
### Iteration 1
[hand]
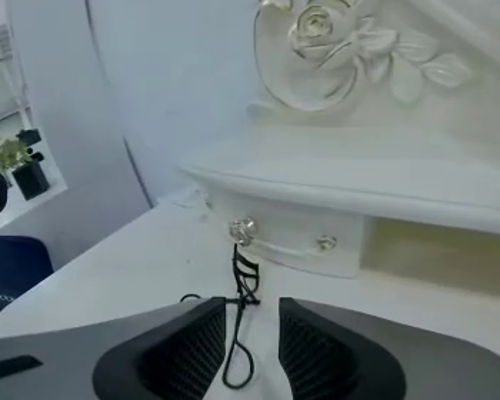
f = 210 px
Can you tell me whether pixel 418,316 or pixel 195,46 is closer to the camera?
pixel 418,316

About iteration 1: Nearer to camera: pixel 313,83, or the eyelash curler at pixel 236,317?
the eyelash curler at pixel 236,317


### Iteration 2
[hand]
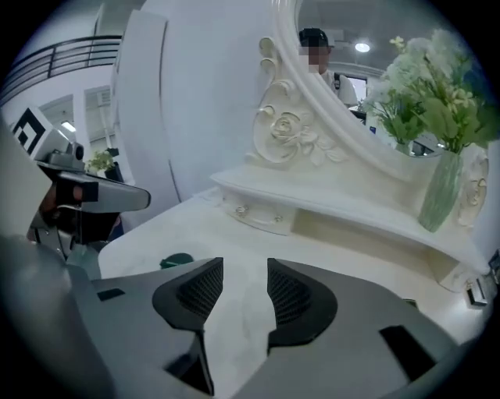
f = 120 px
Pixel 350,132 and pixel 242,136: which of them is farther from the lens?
pixel 242,136

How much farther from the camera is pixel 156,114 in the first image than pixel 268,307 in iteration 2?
0.39 metres

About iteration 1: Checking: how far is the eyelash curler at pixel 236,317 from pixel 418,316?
0.13 metres

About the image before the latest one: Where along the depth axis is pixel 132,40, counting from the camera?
0.42 metres

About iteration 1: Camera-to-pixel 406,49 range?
0.13 metres

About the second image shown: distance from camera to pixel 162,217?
0.26 metres

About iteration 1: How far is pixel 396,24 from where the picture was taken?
0.13 metres

